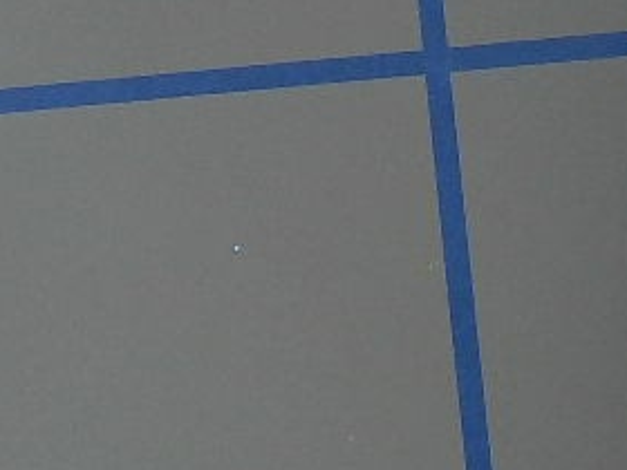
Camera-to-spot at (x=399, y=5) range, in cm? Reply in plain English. That's 41.5 cm.
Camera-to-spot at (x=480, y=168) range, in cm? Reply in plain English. The depth is 41.3 cm.
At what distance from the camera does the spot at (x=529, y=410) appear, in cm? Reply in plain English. Depth: 41.1 cm.
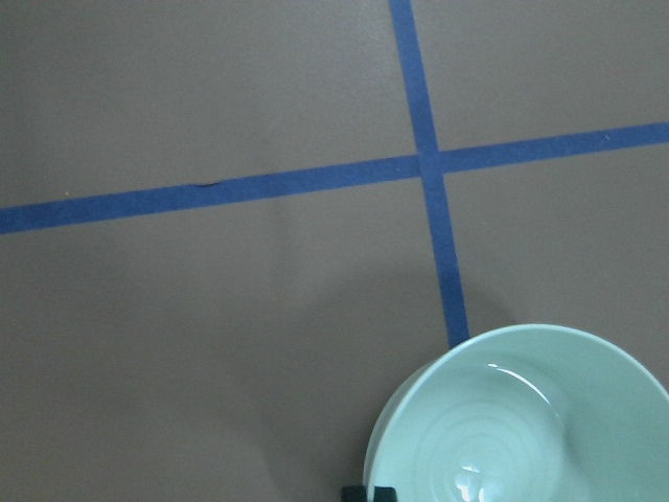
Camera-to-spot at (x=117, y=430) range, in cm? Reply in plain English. That's 19.0 cm.
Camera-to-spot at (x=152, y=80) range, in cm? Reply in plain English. The depth is 19.6 cm.
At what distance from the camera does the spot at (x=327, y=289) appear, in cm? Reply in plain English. Depth: 20.2 cm.
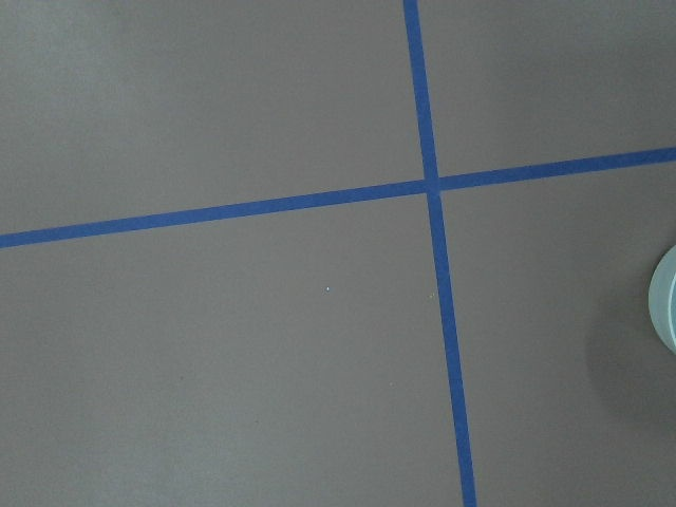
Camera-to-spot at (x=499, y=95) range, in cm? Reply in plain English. That's 35.3 cm.
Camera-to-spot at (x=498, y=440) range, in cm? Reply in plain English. The depth is 37.1 cm.
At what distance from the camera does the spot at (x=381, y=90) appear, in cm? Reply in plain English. Depth: 35.7 cm.
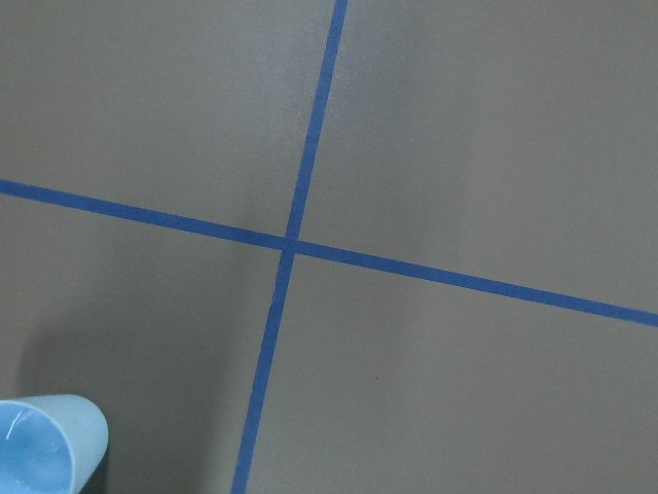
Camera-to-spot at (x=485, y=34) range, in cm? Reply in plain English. That's 40.3 cm.
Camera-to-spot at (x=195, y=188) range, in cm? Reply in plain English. The depth is 35.8 cm.
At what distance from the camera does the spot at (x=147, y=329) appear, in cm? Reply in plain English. Depth: 34.1 cm.
